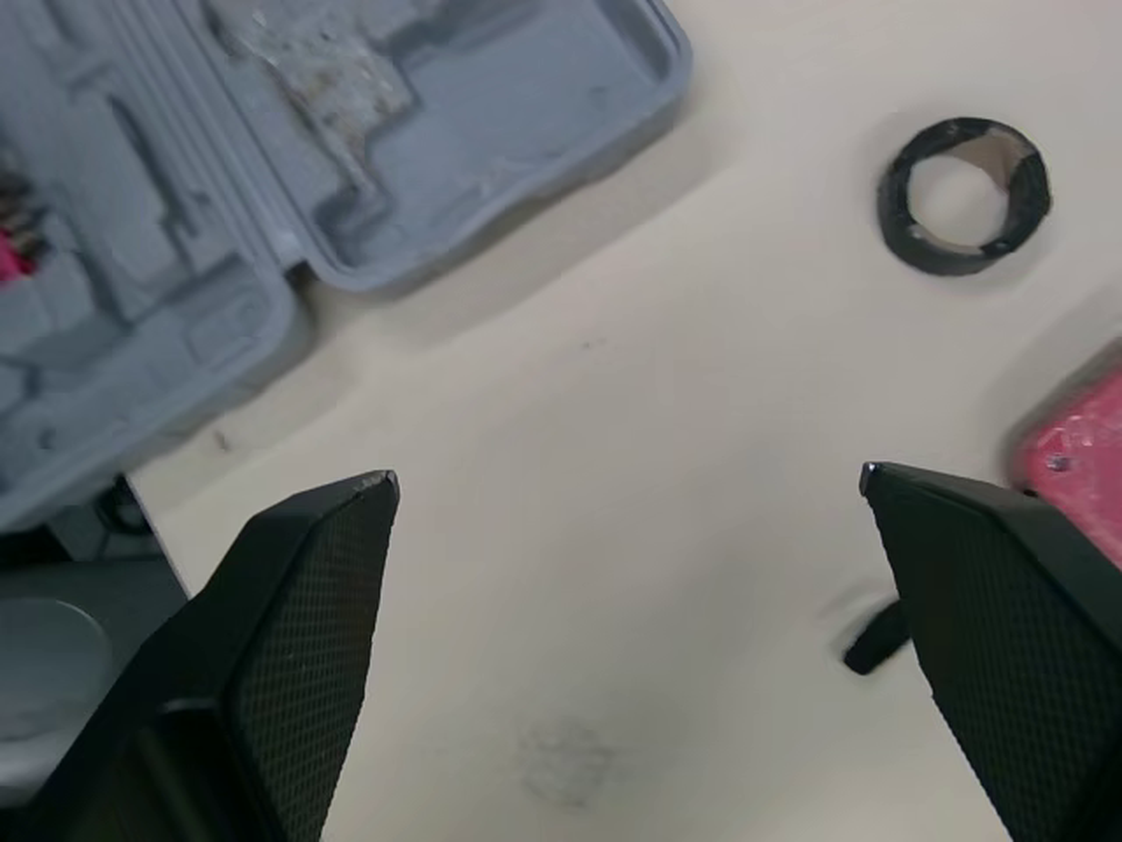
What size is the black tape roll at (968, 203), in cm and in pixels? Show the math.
Actual size ≈ 4.2 cm
Edge pixels: (908, 143), (1015, 250)
Apparent size = √((1015 − 908)² + (250 − 143)²) = 151 px
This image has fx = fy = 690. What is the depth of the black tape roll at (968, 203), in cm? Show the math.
Distance from the camera = focal length × actual size / apparent size = 690 × 4.2 / 151 = 19.2 cm
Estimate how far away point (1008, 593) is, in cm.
7.0
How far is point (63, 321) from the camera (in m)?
0.198
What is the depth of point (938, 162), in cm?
20.9
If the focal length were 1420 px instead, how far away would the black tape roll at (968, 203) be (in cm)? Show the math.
Distance from the camera = focal length × actual size / apparent size = 1420 × 4.2 / 151 = 39.5 cm
